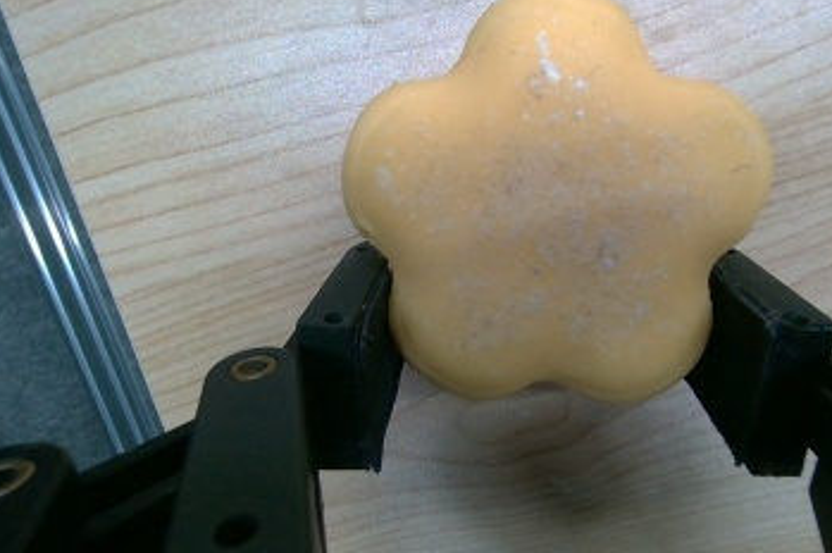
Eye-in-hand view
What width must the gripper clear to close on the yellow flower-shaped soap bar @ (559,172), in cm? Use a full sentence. The yellow flower-shaped soap bar @ (559,172) measures 6.1 centimeters across.
